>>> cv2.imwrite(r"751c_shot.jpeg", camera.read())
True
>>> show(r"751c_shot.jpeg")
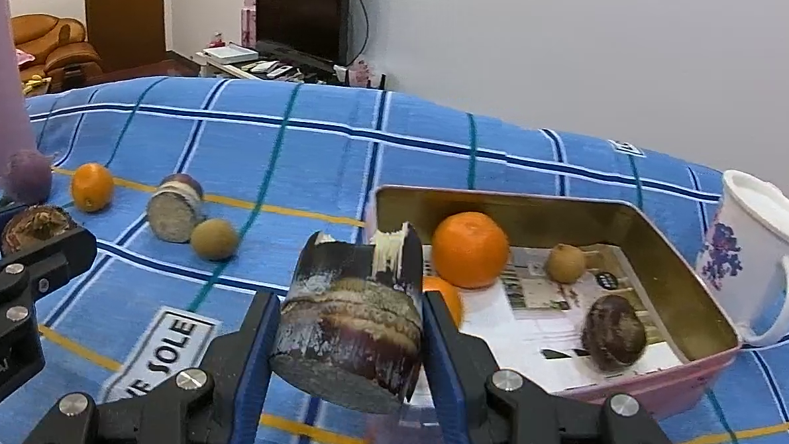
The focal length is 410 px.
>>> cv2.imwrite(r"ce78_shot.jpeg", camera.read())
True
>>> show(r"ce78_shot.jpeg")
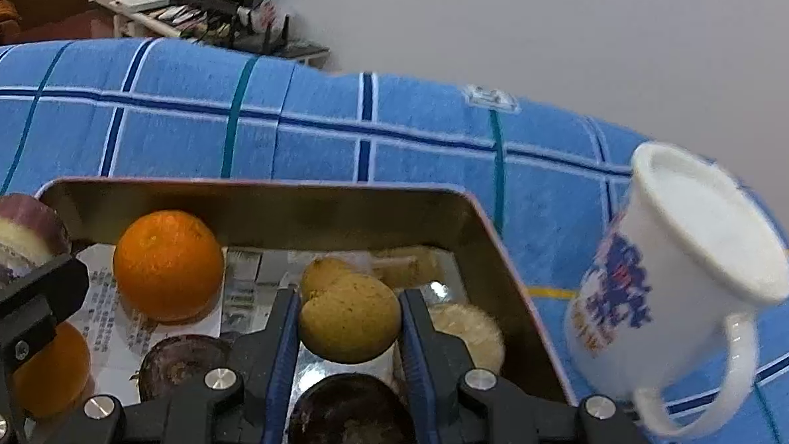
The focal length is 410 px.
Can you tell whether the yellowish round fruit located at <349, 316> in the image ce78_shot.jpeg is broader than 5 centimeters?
No.
